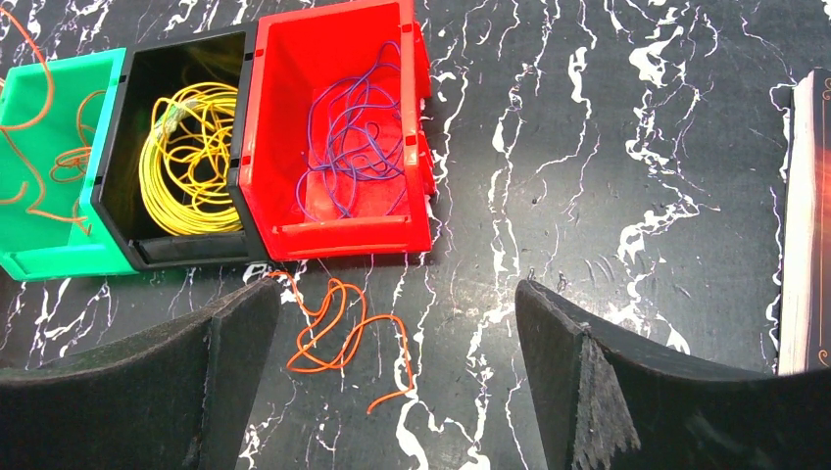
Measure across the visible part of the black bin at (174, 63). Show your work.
Real size ≈ 18.1 cm
Opposite edges: (171, 38), (181, 265)
Size in the image = √((181 − 171)² + (265 − 38)²) = 227 px
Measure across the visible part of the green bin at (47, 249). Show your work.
Real size ≈ 18.3 cm
Opposite edges: (58, 60), (67, 276)
Size in the image = √((67 − 58)² + (276 − 60)²) = 216 px
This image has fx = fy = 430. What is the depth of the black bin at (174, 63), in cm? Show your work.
Distance = focal length × real size ÷ size in the image = 430 × 18.1 ÷ 227 = 34.3 cm
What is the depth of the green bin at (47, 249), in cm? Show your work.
Distance = focal length × real size ÷ size in the image = 430 × 18.3 ÷ 216 = 36.4 cm
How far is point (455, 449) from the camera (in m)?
0.277
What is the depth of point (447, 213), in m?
0.328
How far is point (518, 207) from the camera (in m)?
0.318
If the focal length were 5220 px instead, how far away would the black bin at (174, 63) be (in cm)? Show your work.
Distance = focal length × real size ÷ size in the image = 5220 × 18.1 ÷ 227 = 416.2 cm
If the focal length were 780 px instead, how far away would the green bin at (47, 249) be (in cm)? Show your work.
Distance = focal length × real size ÷ size in the image = 780 × 18.3 ÷ 216 = 66.1 cm
